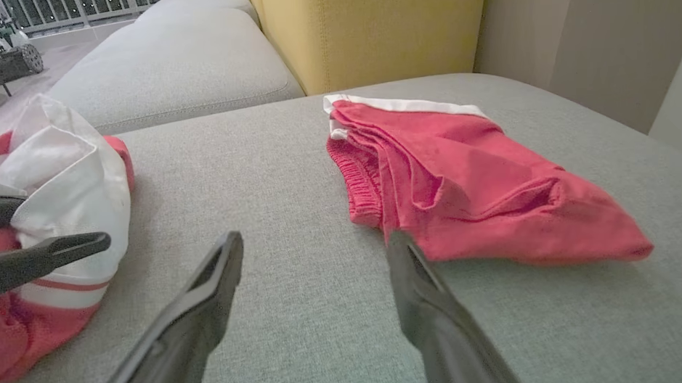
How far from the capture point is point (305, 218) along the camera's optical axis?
0.267m

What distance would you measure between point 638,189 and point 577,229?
13.2 centimetres

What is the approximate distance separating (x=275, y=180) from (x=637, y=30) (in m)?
0.566

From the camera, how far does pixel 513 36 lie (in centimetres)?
59.2

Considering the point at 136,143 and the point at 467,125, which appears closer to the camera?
the point at 467,125

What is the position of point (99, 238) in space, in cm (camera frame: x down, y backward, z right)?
(2.7, -19.2, -13.6)

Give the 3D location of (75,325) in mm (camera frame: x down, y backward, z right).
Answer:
(78, -196, -154)

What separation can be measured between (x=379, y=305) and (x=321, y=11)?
0.509 m

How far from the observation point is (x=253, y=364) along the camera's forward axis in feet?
0.619

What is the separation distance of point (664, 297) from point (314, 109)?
338 millimetres

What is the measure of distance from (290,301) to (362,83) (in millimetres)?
504

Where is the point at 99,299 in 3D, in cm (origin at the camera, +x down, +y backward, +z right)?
(6.7, -20.9, -14.8)

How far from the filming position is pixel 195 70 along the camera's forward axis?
686mm

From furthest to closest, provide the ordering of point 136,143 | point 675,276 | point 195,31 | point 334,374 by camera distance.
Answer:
point 195,31
point 136,143
point 675,276
point 334,374

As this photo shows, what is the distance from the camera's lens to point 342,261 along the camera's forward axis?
23.6 centimetres

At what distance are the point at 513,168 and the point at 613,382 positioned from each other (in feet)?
0.401

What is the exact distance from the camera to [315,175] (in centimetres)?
30.9

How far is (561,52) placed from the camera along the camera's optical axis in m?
0.527

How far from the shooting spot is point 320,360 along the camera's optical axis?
191mm

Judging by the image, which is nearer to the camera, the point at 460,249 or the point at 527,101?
the point at 460,249

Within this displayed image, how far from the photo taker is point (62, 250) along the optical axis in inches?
6.78

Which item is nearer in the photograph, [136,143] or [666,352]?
[666,352]

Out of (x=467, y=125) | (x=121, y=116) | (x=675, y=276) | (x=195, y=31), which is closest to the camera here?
(x=675, y=276)
